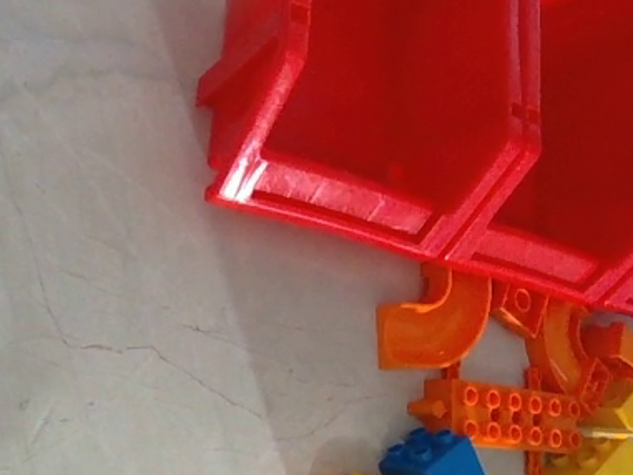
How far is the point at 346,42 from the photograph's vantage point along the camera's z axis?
0.35m

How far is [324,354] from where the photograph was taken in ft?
1.01

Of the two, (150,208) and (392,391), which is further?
(392,391)

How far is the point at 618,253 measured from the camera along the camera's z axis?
372mm

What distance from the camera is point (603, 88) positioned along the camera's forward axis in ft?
1.32

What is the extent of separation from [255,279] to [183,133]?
0.236 feet

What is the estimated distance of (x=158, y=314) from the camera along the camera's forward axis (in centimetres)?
26.1

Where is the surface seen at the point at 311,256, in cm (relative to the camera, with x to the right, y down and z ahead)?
(-0.3, 0.9, 31.4)

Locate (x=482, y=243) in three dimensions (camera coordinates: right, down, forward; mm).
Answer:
(78, 3, 326)

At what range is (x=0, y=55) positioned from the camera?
24.4 cm

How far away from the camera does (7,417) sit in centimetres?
21.7

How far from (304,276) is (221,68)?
0.10 metres

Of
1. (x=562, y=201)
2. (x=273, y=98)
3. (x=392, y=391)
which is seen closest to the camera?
(x=273, y=98)

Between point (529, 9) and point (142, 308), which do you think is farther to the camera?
point (529, 9)

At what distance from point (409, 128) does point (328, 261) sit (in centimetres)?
8.0

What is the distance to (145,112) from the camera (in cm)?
27.7

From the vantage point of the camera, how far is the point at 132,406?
24.6cm

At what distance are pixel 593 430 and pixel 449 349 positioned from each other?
0.409ft

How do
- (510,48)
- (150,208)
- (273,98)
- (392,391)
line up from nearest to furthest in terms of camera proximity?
(273,98) → (150,208) → (510,48) → (392,391)

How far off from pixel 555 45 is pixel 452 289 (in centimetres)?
18.1

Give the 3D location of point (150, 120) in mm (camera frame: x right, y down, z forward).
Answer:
(-72, -50, 277)

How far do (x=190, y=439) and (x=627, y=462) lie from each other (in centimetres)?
25.2

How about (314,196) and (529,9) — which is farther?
(529,9)
